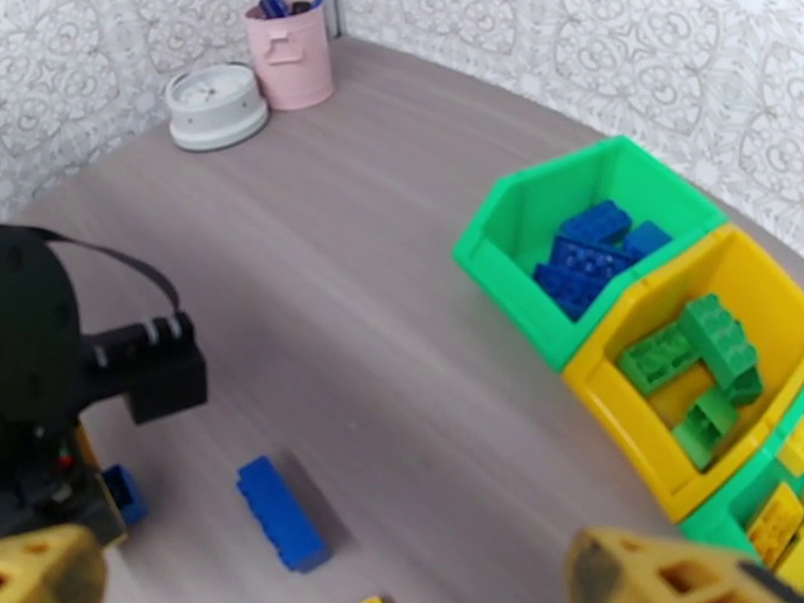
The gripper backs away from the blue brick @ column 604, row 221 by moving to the left.
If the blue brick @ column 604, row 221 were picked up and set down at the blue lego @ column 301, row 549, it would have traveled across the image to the left.
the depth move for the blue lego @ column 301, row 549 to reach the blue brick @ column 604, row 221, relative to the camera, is farther
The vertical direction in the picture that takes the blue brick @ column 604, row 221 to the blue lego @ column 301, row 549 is down.
